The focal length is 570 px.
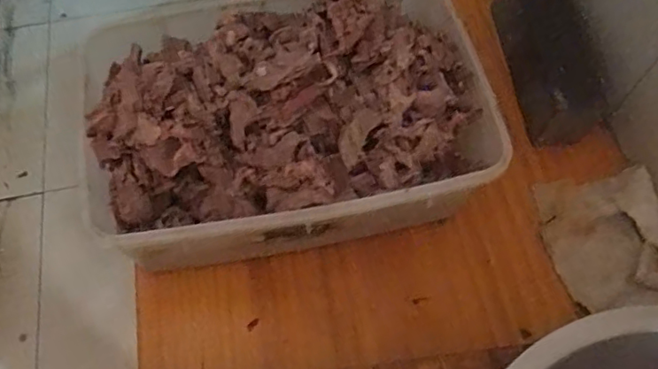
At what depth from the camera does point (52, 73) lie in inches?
66.27

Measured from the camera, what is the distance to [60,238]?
1.48 m

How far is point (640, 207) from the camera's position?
67.3 cm

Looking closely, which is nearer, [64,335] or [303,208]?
[303,208]

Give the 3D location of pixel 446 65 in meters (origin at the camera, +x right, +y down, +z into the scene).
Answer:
(0.130, -0.133, 0.646)

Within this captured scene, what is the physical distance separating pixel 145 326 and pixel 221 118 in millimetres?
248

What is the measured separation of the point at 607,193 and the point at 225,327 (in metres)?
0.47

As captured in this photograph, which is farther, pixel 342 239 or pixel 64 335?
pixel 64 335

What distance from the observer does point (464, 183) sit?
0.57 meters

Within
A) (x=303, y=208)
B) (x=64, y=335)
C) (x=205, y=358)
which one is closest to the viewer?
(x=303, y=208)

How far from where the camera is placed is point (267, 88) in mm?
545

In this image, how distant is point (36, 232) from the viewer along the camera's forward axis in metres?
1.48

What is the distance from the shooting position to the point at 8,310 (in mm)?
1362

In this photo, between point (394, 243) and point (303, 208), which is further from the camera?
point (394, 243)

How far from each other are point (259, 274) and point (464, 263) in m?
0.23

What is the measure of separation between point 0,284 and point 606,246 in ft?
4.43

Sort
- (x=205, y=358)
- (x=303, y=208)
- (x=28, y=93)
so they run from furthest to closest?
(x=28, y=93)
(x=205, y=358)
(x=303, y=208)

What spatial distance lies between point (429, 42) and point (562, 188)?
0.776ft

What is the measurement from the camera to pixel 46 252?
1456mm

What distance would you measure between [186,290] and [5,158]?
1173mm

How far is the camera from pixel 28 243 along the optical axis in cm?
146.3

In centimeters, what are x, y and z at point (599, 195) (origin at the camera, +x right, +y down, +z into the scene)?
(31.4, 1.2, 70.0)

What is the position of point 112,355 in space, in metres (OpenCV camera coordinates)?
(-0.515, 0.408, 1.346)
